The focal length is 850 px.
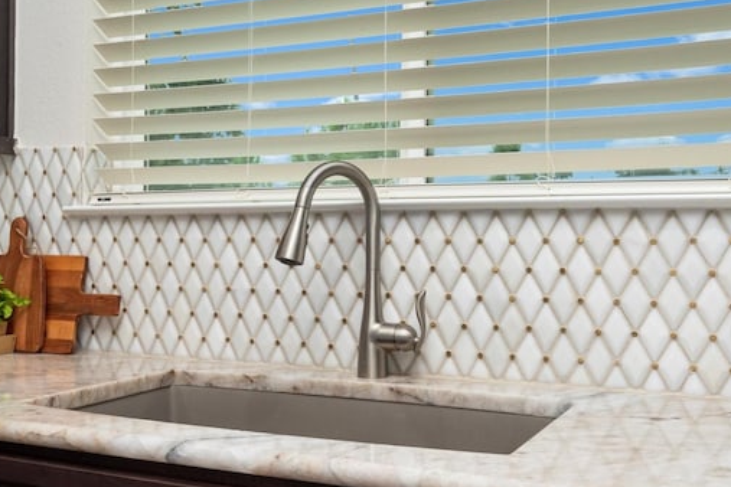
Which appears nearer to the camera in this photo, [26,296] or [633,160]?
[633,160]

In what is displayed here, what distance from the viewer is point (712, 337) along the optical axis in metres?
1.46

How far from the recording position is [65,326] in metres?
1.94

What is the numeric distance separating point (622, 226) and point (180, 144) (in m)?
0.99

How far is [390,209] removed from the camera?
169 cm

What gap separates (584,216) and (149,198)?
100cm

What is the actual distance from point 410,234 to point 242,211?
1.25ft

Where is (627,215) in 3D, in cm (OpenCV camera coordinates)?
(47, -5, 152)

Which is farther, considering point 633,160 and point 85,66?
point 85,66

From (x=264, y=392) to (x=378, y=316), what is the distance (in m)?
0.28

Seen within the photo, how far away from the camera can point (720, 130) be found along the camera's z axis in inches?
58.5

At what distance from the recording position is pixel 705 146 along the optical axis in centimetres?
150

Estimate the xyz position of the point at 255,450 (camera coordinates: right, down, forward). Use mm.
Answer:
(-136, 256, 1046)

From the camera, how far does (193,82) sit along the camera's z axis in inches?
78.0

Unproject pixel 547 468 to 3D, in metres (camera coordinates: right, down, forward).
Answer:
(0.21, 0.26, 0.97)

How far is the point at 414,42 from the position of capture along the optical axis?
1.71m

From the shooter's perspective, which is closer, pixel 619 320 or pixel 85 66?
pixel 619 320

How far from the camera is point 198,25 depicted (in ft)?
6.31

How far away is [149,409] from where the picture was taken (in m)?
1.64

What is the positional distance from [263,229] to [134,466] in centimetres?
76

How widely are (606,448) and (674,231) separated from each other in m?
0.55
